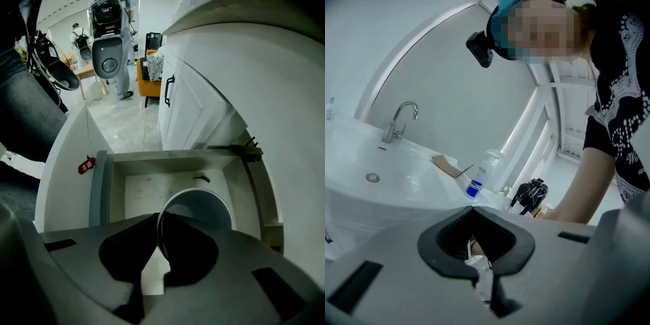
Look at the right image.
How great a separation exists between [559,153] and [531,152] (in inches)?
77.29

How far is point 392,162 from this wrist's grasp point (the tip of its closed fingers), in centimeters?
47.1

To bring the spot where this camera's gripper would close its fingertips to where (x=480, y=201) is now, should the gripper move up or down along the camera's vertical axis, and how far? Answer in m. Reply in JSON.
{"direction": "down", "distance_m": 0.124}

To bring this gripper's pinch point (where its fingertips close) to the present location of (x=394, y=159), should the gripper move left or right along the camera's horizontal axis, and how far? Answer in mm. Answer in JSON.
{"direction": "left", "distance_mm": 433}

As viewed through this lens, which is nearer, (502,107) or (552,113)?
(502,107)

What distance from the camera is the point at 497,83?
906 mm

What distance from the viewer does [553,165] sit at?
3.348m

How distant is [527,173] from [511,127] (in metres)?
1.303

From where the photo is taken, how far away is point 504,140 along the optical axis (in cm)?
142.1

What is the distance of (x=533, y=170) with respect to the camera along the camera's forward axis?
226.7cm

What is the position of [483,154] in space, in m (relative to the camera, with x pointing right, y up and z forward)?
(-0.053, 0.105, 1.254)

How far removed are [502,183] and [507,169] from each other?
261 mm

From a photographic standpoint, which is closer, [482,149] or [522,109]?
[482,149]

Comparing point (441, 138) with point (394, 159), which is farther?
point (441, 138)

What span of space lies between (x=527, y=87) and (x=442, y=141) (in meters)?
1.506

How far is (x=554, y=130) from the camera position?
7.545 feet

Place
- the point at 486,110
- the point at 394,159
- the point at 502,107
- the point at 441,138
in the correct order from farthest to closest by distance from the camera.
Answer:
the point at 502,107 > the point at 486,110 > the point at 441,138 > the point at 394,159

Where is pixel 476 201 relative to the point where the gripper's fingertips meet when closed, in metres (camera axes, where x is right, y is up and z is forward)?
(-0.037, -0.119, 0.286)

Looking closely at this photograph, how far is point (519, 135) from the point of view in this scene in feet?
4.617

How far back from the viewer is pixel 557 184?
3144mm

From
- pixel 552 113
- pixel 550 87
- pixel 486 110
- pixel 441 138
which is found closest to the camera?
pixel 441 138

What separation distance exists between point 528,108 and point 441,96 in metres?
1.360

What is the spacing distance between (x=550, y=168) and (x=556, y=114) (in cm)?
212.8

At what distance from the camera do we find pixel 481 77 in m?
0.762

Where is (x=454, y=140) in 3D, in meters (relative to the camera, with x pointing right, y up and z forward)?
(-0.326, 0.218, 0.889)

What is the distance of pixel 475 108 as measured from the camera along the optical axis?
2.901 ft

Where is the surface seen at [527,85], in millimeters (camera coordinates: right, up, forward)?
(660, 1195, 1225)
